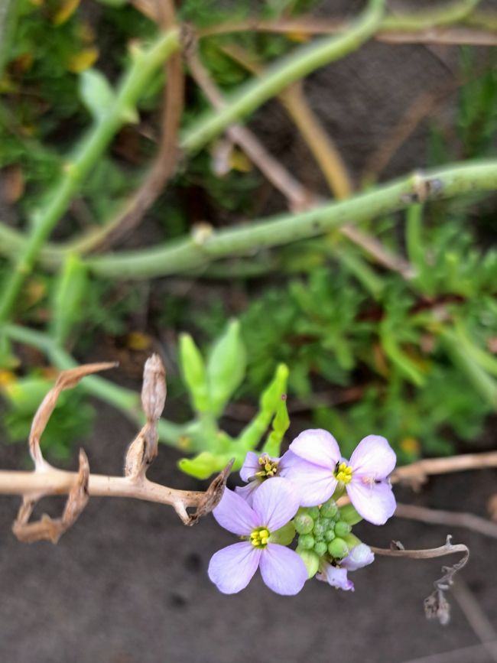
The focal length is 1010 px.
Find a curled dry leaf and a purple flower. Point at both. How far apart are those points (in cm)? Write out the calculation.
Curled dry leaf: pixel (54, 524), depth ≈ 15.1 cm
Purple flower: pixel (258, 541), depth ≈ 16.3 cm
Gap in the image plane ≈ 3.1 cm
Depth gap = 16.3 − 15.1 = 1.2 cm
Distance = √(gap in the image plane² + depth gap²) = √(3.1² + 1.2²) = 3.3 cm
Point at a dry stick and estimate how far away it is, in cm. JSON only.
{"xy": [101, 483], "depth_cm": 15.5}
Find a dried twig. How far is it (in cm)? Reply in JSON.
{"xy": [440, 584], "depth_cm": 15.9}
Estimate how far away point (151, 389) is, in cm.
15.8
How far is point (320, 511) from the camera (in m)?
0.167
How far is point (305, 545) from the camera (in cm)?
16.3
